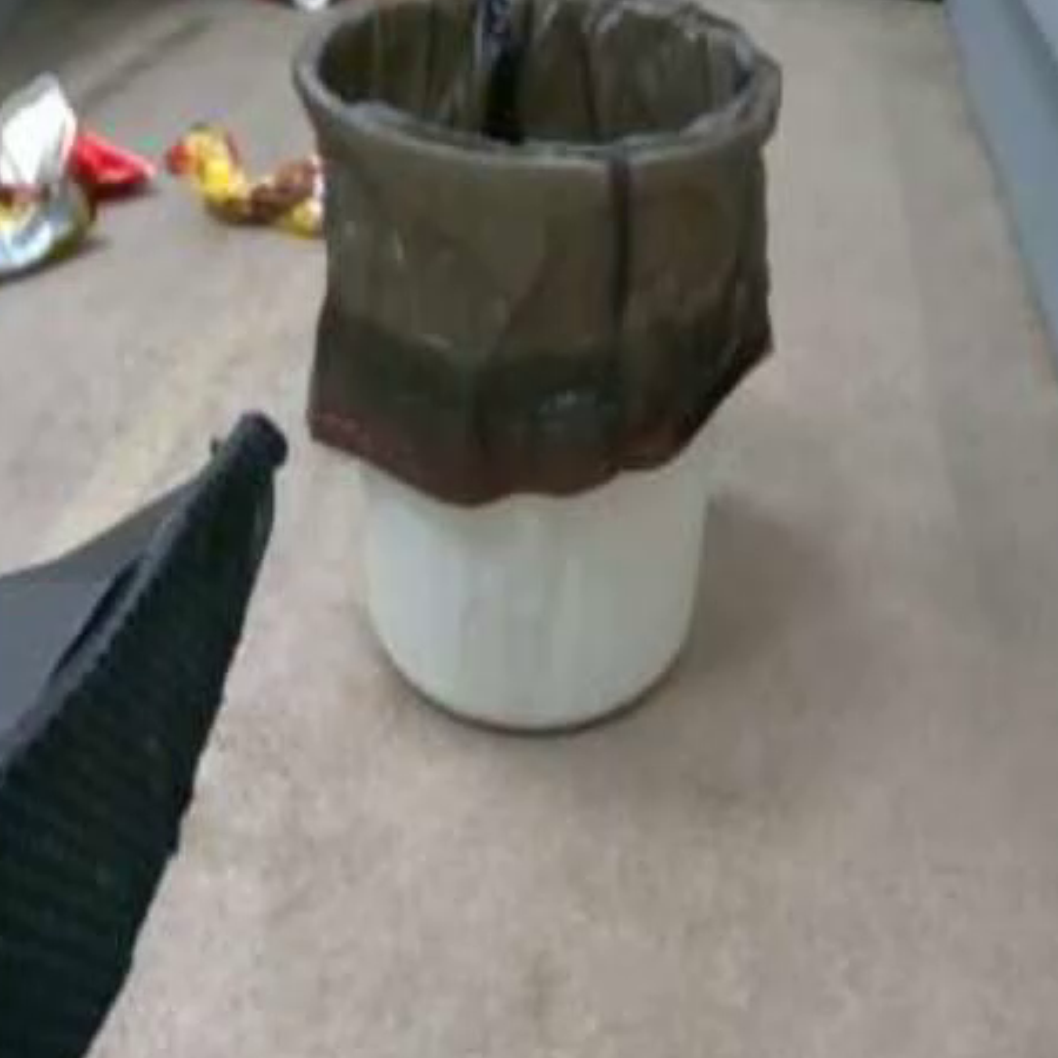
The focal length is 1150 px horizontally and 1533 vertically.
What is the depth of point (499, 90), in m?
0.68
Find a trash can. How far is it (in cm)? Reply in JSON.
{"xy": [598, 248], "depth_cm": 50.1}
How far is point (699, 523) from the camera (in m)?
0.64
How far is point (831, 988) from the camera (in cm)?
51.8
